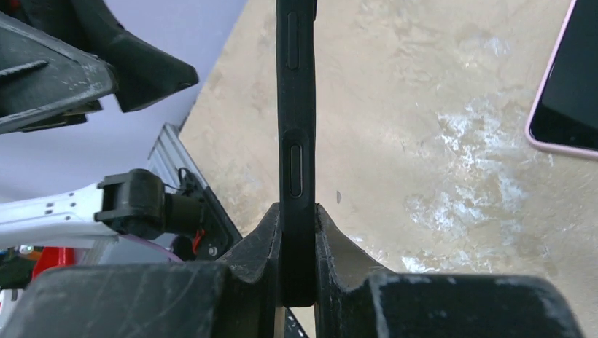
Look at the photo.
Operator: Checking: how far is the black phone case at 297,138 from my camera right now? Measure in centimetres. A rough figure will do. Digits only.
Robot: 10
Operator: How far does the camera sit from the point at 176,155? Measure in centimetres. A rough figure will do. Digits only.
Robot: 66
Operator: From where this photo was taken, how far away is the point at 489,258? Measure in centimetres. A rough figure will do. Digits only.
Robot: 25
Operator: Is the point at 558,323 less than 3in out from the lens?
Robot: yes
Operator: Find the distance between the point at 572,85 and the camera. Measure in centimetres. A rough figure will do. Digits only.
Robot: 23
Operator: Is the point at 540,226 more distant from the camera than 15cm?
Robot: yes
